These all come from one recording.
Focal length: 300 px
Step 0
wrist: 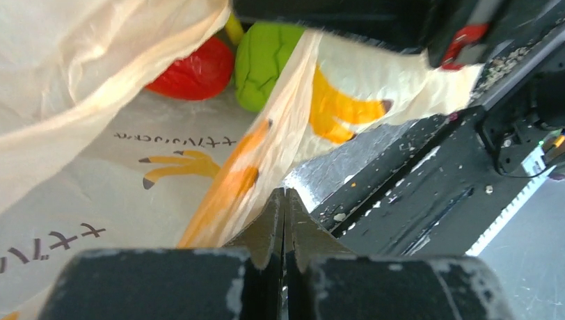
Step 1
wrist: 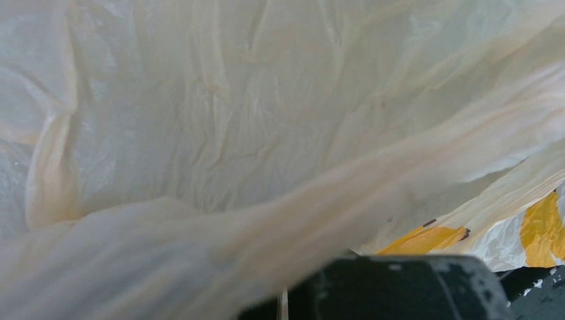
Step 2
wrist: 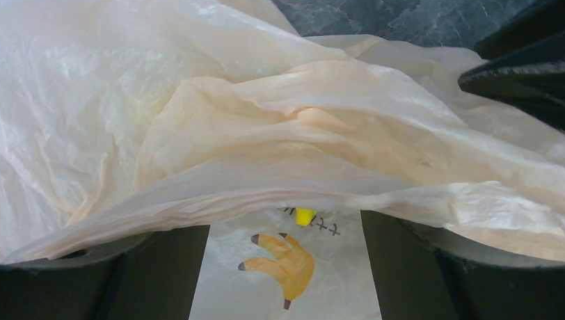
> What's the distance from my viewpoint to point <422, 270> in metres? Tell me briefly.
Measured from the camera, point <422, 270> is 0.081 m away.
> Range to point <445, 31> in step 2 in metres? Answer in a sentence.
From the lens, point <445, 31> in step 2 is about 0.234 m away.
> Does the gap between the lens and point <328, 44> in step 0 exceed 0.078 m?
yes
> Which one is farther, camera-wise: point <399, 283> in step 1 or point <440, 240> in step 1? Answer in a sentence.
For point <399, 283> in step 1 versus point <440, 240> in step 1, the deeper object is point <440, 240> in step 1.
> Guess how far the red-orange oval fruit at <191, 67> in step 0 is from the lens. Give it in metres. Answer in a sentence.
Relative to the camera, the red-orange oval fruit at <191, 67> in step 0 sits at a depth of 0.195 m.
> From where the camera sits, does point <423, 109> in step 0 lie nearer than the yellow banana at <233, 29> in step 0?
yes
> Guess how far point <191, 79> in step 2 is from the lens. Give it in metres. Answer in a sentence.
Looking through the camera, point <191, 79> in step 2 is about 0.222 m away.
